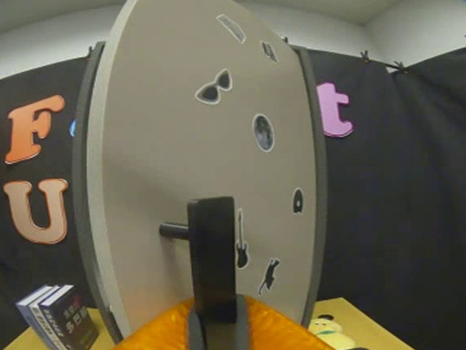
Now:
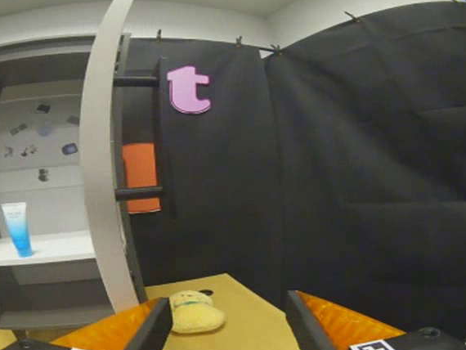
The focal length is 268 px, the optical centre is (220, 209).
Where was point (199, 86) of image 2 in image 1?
[340, 106]
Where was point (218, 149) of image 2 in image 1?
[360, 174]
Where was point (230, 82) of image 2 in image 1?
[368, 103]
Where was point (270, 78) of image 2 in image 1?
[404, 102]
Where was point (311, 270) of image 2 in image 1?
[428, 299]
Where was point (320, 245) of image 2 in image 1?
[441, 276]
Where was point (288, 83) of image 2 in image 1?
[420, 107]
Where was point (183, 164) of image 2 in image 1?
[328, 190]
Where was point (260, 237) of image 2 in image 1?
[387, 265]
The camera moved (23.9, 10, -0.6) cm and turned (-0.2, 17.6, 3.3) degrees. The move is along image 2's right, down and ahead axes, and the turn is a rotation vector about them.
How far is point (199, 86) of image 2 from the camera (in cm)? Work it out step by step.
Match in image 1: (340, 106)
Lens distortion: too large to triangulate
Depth ≈ 102.5 cm
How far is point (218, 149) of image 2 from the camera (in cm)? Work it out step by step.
Match in image 1: (360, 174)
Lens distortion: too large to triangulate
Depth ≈ 107.2 cm
